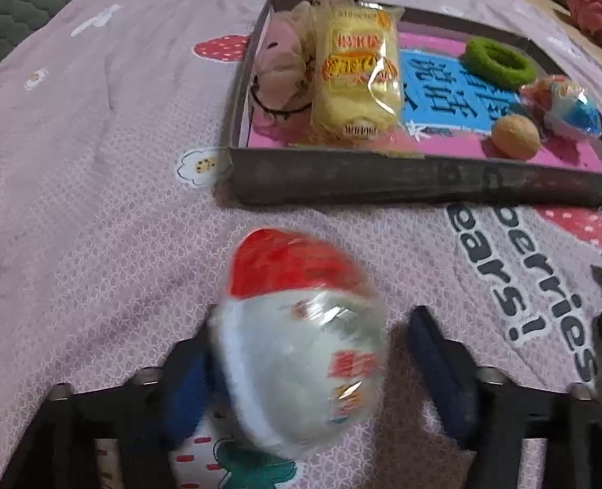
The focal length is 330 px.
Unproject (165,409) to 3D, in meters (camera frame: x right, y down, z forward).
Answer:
(-0.033, 0.040, 0.067)

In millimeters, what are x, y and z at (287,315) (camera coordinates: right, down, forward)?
(-3, 17, 78)

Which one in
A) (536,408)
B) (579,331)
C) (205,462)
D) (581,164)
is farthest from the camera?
(581,164)

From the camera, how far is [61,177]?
16.0 cm

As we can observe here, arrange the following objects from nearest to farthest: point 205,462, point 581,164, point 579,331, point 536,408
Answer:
point 536,408, point 205,462, point 579,331, point 581,164

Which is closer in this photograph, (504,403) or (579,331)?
(504,403)

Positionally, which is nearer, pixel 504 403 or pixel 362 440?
pixel 504 403

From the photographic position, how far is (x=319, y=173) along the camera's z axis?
0.488ft

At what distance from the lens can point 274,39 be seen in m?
0.18

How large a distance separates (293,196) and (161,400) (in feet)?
0.37

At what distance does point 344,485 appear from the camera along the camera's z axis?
89 mm

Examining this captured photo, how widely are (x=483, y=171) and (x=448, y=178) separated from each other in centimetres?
2.0

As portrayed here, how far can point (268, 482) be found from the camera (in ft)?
0.29

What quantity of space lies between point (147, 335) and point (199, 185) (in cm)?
8.2

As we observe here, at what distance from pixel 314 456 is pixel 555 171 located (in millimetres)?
190

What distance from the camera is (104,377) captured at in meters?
0.10

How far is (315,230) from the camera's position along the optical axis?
0.15m

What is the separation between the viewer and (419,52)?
253 mm

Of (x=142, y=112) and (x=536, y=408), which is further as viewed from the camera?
(x=142, y=112)

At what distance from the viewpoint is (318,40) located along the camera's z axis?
0.15 metres

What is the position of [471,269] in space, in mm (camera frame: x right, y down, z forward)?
(81, 13, 142)

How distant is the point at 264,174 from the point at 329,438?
113mm

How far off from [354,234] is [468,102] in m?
0.16
